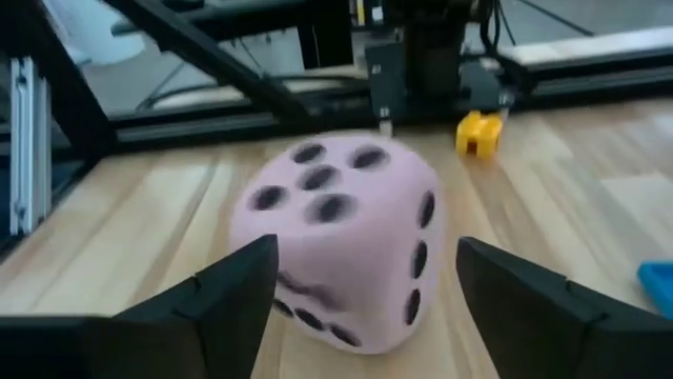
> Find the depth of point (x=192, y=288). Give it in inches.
2.7 inches
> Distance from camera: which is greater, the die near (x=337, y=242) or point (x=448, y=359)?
point (x=448, y=359)
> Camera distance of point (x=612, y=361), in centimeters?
5.4 centimeters
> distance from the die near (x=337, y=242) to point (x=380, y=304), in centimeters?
3.3 centimeters
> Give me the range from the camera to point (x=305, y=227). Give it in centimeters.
12.1 centimeters
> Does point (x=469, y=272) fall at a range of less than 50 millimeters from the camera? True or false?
false
